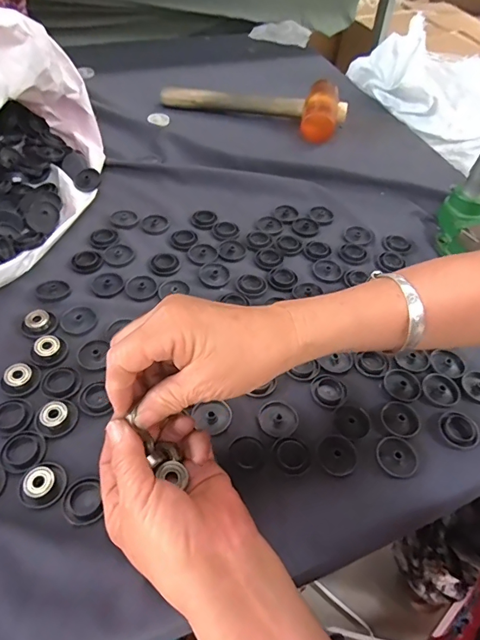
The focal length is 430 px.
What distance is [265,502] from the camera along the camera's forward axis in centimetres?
32.9

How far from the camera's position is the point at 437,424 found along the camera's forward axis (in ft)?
1.280

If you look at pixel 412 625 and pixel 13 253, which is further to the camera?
pixel 412 625

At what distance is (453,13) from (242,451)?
67.91 inches

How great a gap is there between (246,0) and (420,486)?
3.293ft

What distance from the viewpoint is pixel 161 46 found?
99.3 centimetres

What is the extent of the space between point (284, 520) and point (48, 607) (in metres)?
0.167

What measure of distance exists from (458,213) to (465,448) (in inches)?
12.44

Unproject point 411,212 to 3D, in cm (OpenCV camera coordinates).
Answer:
(22.9, -14.3, 57.5)

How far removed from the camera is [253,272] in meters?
0.488

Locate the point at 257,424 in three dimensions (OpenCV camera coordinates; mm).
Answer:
(15, 89, 370)

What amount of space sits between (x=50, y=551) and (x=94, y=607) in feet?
0.159

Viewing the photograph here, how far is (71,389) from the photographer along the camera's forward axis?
0.380 meters

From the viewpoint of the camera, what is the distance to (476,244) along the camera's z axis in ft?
1.684

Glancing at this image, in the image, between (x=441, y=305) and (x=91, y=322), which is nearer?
(x=441, y=305)

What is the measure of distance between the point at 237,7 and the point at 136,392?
968 mm

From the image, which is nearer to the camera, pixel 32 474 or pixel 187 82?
pixel 32 474

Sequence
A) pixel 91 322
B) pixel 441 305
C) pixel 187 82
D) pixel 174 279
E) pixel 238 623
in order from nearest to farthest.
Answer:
pixel 238 623 → pixel 441 305 → pixel 91 322 → pixel 174 279 → pixel 187 82

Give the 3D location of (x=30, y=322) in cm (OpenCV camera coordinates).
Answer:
(-20.1, 0.2, 41.4)

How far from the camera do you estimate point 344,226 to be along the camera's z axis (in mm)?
552

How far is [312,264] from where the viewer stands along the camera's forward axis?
50.2 cm

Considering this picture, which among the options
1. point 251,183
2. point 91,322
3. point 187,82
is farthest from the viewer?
point 187,82

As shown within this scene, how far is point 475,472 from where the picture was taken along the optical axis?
36.4 cm
